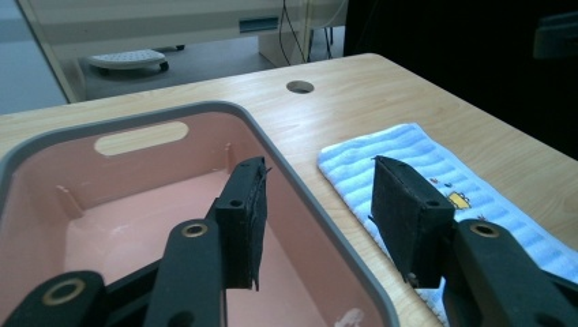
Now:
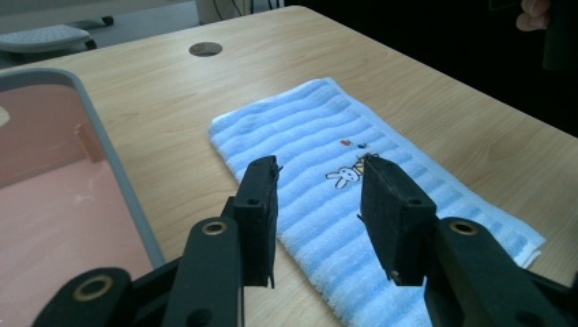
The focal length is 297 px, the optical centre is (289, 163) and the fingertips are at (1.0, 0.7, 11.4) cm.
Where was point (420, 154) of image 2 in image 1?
[500, 197]
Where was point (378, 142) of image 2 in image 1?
[462, 183]
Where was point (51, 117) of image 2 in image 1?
[212, 136]
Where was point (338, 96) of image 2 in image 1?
[424, 140]
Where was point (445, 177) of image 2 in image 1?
[525, 220]
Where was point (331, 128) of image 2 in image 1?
[420, 167]
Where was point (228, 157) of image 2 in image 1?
[337, 182]
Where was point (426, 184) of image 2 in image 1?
[507, 224]
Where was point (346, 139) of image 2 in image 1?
[434, 178]
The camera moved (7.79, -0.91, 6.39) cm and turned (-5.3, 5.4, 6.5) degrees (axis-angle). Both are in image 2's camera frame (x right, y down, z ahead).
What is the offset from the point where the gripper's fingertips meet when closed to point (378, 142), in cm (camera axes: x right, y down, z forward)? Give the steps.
Match in image 1: (462, 183)
Lens distortion: small
Corrected for the turn = (462, 183) rotated by (5.3, -5.4, -6.5) degrees = (426, 138)
Disparity in x = 426 − 378 = 48 px
Pixels from centre = 426 − 289 = 137 px
Depth = (focal length × move right − pixels from centre × move ahead) ÷ disparity = (297 × 7.79 − 137 × 6.39) ÷ 48 = (2313.63 − 875.43) ÷ 48 = 1438.2 ÷ 48 = 30.0 cm
Right of the camera = (x − centre x) × depth ÷ focal length = (378 − 289) × 30.0 ÷ 297 = 9.0 cm
Down from the camera = (y − centre y) × depth ÷ focal length = (142 − 163) × 30.0 ÷ 297 = -2.1 cm
Offset = (right, down, depth) − fingertips = (9.0, -2.1, 30.0) − (1.0, 0.7, 11.4) = (8.0, -2.8, 18.6) cm
Between the fingers? no
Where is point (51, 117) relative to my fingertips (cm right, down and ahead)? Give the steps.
Match in image 1: (212, 136)
Lens distortion: small
Corrected for the turn = (212, 136) rotated by (5.3, -5.4, -6.5) degrees = (176, 118)
Disparity in x = 176 − 51 = 125 px
Pixels from centre = 176 − 289 = -113 px
Depth = (focal length × move right − pixels from centre × move ahead) ÷ disparity = (297 × 7.79 − (-113) × 6.39) ÷ 125 = (2313.63 − (-722.07)) ÷ 125 = 3035.7 ÷ 125 = 24.3 cm
Right of the camera ≈ -19.8 cm
Down from the camera ≈ -3.8 cm
Offset = (right, down, depth) − fingertips = (-19.8, -3.8, 24.3) − (1.0, 0.7, 11.4) = (-20.8, -4.5, 12.9) cm
Between the fingers? no
